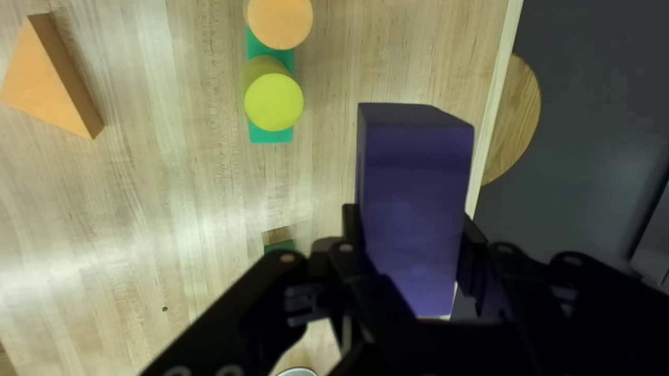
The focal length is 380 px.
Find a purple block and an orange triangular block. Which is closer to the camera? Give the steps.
Purple block: at (414, 140), depth ≈ 13.9 cm
Orange triangular block: at (43, 90), depth ≈ 31.4 cm
Depths: 13.9 < 31.4
Answer: purple block
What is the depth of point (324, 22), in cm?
38.0
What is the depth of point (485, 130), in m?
0.49
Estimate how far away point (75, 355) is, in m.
0.48
